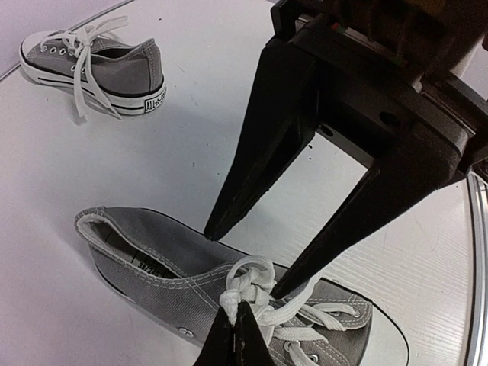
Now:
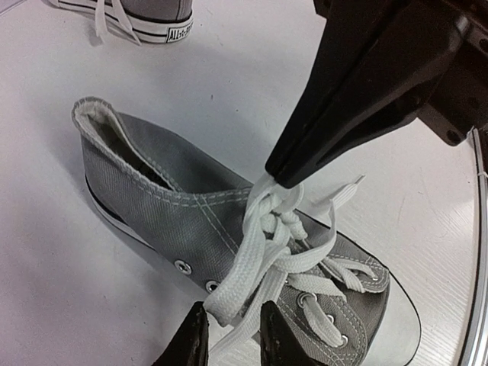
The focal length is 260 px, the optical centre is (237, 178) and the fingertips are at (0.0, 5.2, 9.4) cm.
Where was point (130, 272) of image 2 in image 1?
[145, 334]
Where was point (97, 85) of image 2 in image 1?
[87, 166]
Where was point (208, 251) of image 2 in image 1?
[204, 319]
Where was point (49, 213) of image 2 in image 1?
[69, 293]
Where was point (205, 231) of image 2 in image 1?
[199, 305]
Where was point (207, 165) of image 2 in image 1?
[196, 242]
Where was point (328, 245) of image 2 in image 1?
[305, 295]
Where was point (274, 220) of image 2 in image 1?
[254, 290]
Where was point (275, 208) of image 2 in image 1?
[254, 280]
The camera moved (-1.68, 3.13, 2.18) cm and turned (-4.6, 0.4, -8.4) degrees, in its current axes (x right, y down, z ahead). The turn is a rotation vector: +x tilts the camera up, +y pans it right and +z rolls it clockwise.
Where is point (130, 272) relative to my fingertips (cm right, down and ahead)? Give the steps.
In image 1: (145, 334)
Lens distortion: too large to triangulate
Depth by eye ≈ 14.0 cm
Right of the camera ≈ -6.4 cm
Down from the camera ≈ 5.7 cm
From the fingertips = (right, down, depth) - fingertips = (-6.4, 5.7, 14.0) - (0.0, 5.2, 9.4) = (-6.4, 0.5, 4.6) cm
If I closed now, would that point be between the fingertips? no
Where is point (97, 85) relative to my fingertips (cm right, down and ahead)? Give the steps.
In image 1: (87, 166)
Lens distortion: too large to triangulate
Depth by eye ≈ 19.0 cm
Right of the camera ≈ -12.0 cm
Down from the camera ≈ -8.0 cm
From the fingertips = (right, down, depth) - fingertips = (-12.0, -8.0, 19.0) - (0.0, 5.2, 9.4) = (-12.0, -13.2, 9.6) cm
If I closed now, would that point be between the fingertips? no
